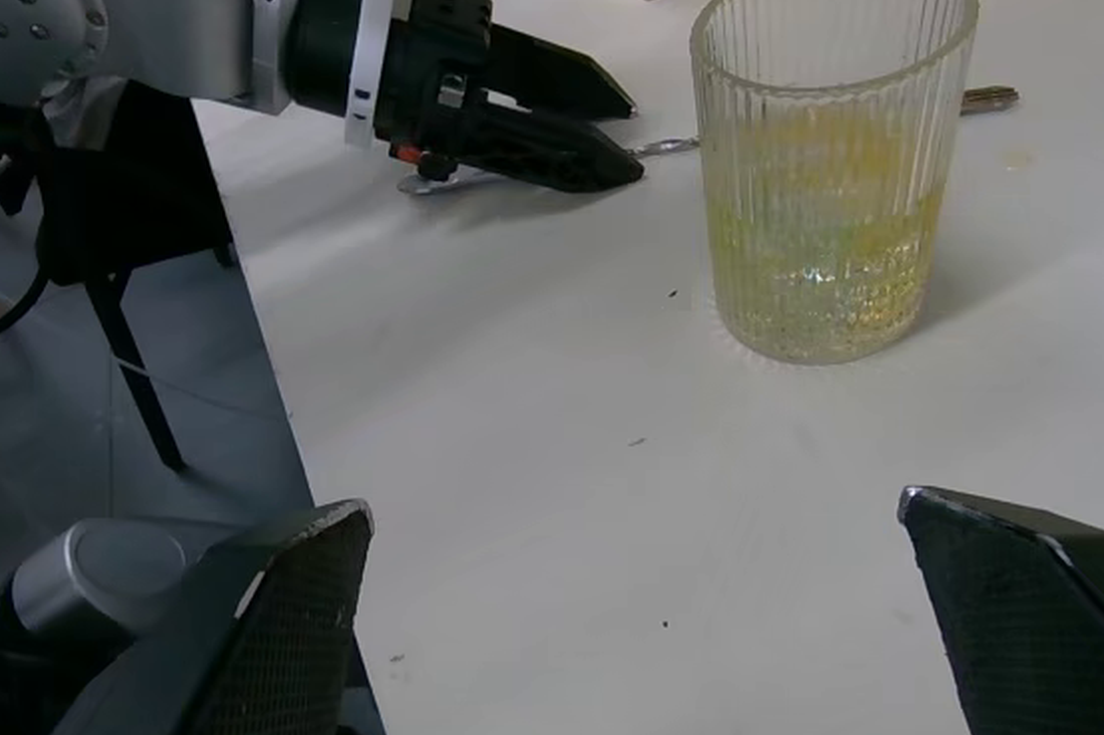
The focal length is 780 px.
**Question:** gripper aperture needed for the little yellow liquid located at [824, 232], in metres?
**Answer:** Around 0.062 m.

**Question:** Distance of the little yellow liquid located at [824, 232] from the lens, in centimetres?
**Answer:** Around 20.8 cm.

